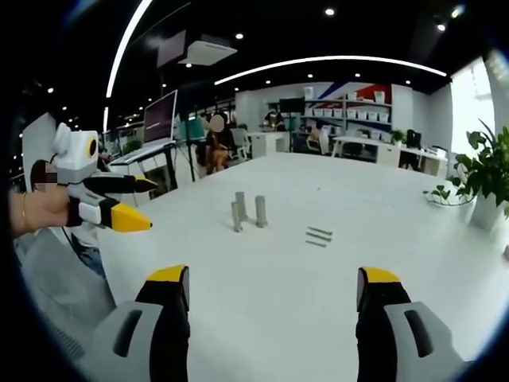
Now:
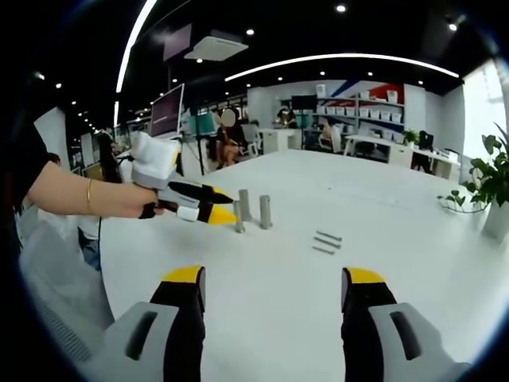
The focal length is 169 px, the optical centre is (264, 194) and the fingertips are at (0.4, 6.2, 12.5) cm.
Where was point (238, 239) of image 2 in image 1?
[235, 238]
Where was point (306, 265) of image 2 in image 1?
[301, 257]
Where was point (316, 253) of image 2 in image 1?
[308, 247]
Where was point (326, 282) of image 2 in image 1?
[319, 276]
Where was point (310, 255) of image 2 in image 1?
[303, 250]
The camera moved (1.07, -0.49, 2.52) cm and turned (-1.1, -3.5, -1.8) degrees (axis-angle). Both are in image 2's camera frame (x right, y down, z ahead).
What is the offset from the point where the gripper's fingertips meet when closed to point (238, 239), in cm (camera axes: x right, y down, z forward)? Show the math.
Match in image 1: (235, 238)
Lens distortion: small
Without the rotation = (235, 238) rotated by (1.1, 3.5, 1.8) degrees = (244, 233)
Shift in x = 244 - 238 = 6 px, too small to triangulate
Depth by eye ≈ 29.3 cm
Right of the camera ≈ -4.7 cm
Down from the camera ≈ 8.1 cm
Offset = (right, down, depth) - fingertips = (-4.7, 8.1, 29.3) - (0.4, 6.2, 12.5) = (-5.1, 1.9, 16.8) cm
Would the fingertips close on that exact spot? no
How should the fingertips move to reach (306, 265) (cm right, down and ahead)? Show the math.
Match in image 1: (301, 257)
Lens distortion: small
Without the rotation = (301, 257) rotated by (1.1, 3.5, 1.8) degrees = (310, 256)
Shift in y = 256 - 265 = -9 px, too small to triangulate
Depth by eye ≈ 23.1 cm
Right of the camera ≈ 6.3 cm
Down from the camera ≈ 10.6 cm
Offset = (right, down, depth) - fingertips = (6.3, 10.6, 23.1) - (0.4, 6.2, 12.5) = (5.9, 4.4, 10.6) cm
Would the fingertips close on that exact spot? no
